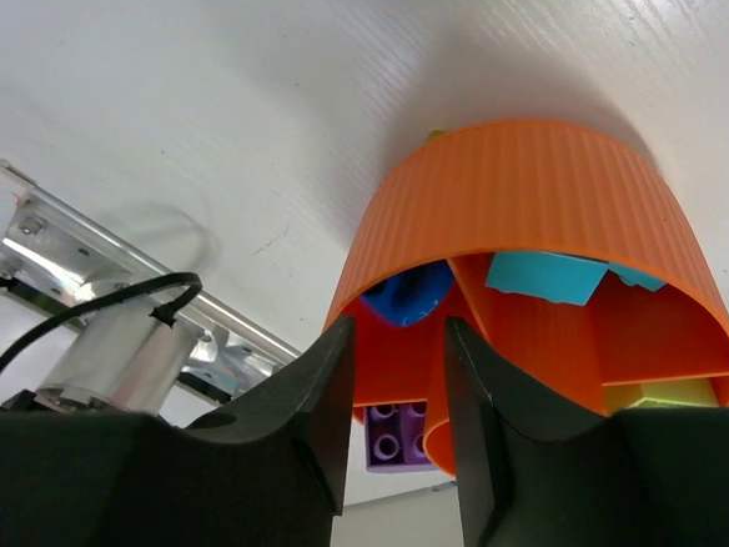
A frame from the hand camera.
What lateral offset do the fingertips have to make up to be aligned with the purple lego?
left by 0.3 cm

How far back from the lens is the purple lego?
Options: 14.7 cm | 20.7 cm
20.7 cm

